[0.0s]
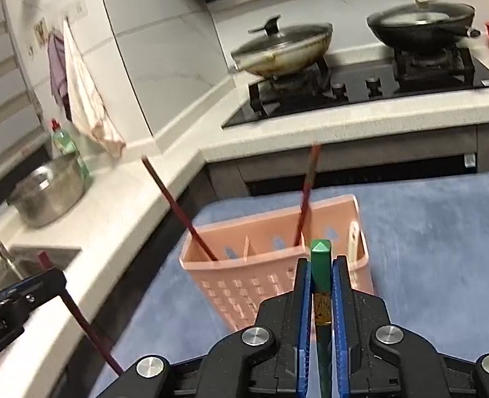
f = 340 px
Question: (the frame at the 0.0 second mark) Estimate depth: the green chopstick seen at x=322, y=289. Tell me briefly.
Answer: Maybe 0.114 meters.

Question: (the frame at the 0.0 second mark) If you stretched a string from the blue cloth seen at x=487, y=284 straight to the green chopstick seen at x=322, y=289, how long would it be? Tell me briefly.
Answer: Looks like 0.344 meters.

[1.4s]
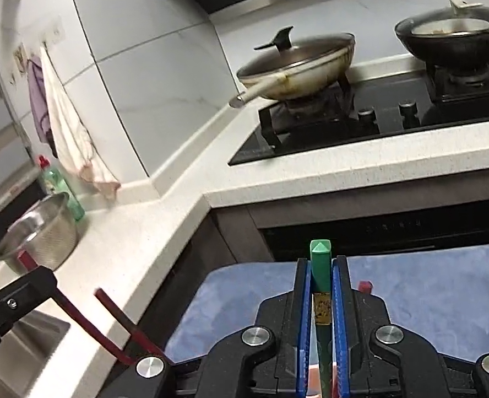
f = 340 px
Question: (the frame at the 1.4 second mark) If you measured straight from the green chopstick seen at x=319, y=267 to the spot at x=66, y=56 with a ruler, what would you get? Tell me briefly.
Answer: That's roughly 0.827 meters.

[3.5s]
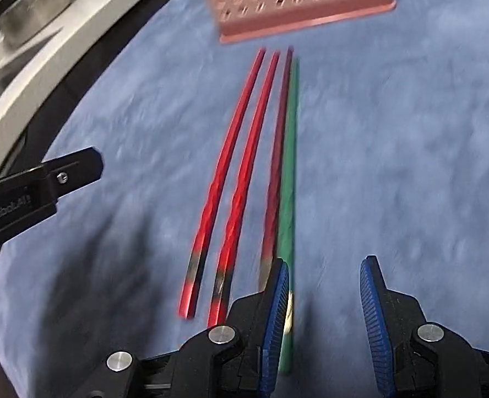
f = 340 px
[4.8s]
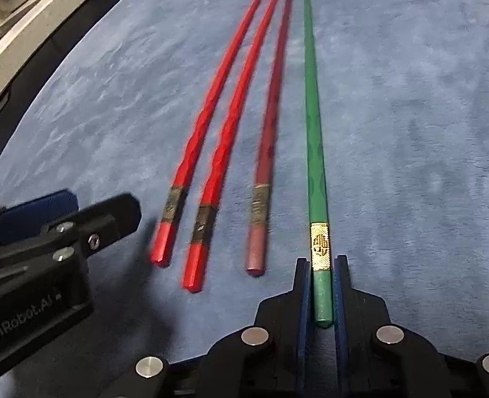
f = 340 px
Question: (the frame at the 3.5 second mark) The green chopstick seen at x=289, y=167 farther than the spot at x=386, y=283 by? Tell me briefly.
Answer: About 0.058 meters.

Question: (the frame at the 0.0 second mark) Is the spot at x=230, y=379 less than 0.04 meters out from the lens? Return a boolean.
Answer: false

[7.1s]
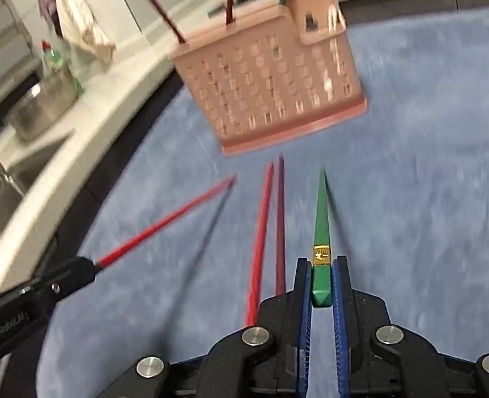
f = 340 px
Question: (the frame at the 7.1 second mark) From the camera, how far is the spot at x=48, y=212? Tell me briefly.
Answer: Close to 0.473 meters.

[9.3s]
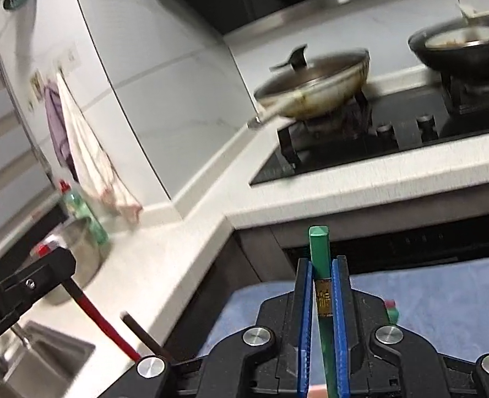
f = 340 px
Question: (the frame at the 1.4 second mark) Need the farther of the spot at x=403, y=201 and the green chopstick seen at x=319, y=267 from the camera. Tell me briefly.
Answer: That's the spot at x=403, y=201.

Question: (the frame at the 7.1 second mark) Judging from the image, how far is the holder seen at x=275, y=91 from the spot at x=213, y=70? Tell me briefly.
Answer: 0.071 meters or so.

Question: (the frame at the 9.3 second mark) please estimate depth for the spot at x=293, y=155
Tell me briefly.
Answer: It's about 0.847 meters away.

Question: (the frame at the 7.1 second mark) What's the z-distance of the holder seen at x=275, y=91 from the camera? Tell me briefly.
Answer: Roughly 0.357 meters from the viewpoint.

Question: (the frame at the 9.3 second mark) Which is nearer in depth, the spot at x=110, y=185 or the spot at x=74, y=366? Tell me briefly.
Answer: Closer: the spot at x=74, y=366

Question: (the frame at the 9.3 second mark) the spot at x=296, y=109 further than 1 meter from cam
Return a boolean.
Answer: false

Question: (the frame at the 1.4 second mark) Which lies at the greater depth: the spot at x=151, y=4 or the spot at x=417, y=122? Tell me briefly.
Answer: The spot at x=151, y=4, I'd say.

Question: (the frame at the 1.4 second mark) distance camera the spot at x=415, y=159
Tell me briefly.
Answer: I'd say 0.532 meters.

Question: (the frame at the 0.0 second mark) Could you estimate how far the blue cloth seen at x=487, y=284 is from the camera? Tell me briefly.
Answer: Roughly 0.327 meters from the viewpoint.

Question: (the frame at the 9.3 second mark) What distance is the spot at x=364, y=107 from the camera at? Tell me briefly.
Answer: About 0.883 meters from the camera.

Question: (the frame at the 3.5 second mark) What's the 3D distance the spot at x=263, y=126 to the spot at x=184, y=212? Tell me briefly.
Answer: ~0.083 meters

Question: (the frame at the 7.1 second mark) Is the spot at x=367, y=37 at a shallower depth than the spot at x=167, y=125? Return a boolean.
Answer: true

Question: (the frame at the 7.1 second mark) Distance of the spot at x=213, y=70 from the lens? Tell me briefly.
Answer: Estimated at 0.346 meters.

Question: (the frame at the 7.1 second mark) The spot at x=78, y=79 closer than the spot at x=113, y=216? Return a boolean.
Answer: false

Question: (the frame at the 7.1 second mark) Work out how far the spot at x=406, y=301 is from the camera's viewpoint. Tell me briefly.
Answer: Close to 0.208 meters.

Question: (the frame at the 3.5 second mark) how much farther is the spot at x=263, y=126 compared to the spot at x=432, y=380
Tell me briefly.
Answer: 0.183 meters farther.

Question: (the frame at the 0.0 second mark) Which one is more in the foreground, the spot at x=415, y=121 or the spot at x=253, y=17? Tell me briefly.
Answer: Should be the spot at x=415, y=121.

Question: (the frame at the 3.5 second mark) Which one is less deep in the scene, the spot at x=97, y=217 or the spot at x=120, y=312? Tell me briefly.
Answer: The spot at x=120, y=312 is nearer.

